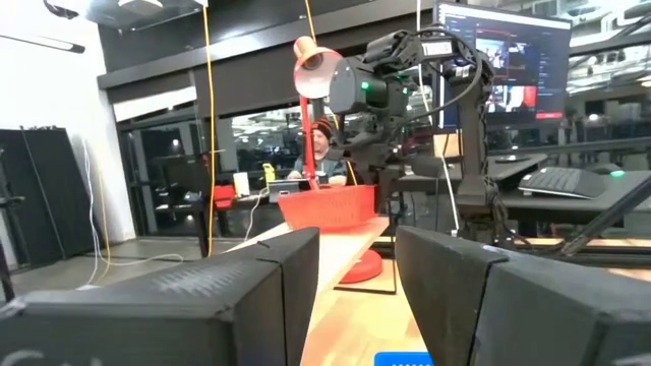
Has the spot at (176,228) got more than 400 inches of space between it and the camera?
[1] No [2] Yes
1
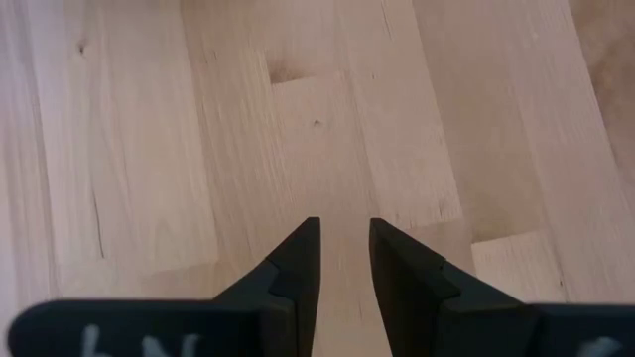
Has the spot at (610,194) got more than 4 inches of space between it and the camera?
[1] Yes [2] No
1
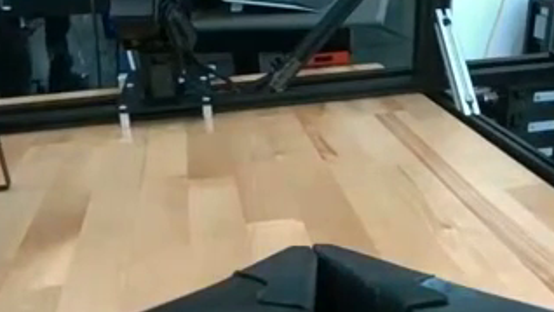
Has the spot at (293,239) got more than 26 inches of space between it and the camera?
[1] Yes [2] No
2
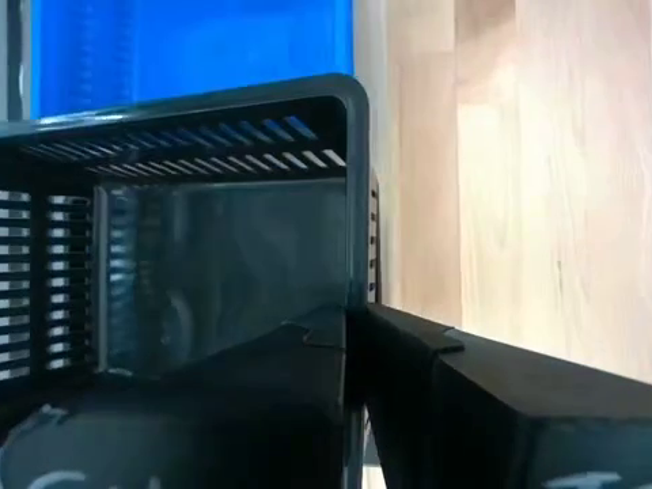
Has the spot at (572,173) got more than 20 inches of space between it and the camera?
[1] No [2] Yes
1
